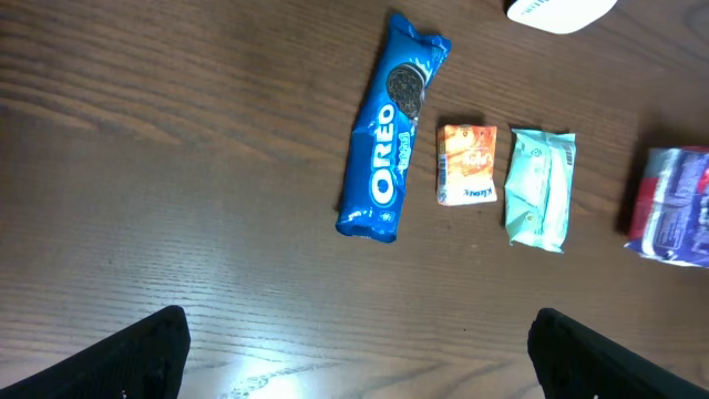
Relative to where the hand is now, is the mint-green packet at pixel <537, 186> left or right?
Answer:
right
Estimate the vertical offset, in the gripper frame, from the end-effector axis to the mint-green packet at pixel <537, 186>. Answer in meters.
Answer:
0.074 m down
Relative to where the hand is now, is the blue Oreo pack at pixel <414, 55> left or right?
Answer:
right
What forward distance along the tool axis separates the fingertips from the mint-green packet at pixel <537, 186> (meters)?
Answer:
0.259 m
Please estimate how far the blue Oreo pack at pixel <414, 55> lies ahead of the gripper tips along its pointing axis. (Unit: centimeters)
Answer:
26.1 cm
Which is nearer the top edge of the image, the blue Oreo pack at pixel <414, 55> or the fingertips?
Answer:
the blue Oreo pack at pixel <414, 55>
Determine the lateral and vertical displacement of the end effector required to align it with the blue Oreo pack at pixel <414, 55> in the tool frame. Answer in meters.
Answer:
0.049 m right / 0.048 m up
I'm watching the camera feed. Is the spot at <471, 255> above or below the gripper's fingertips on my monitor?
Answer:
above
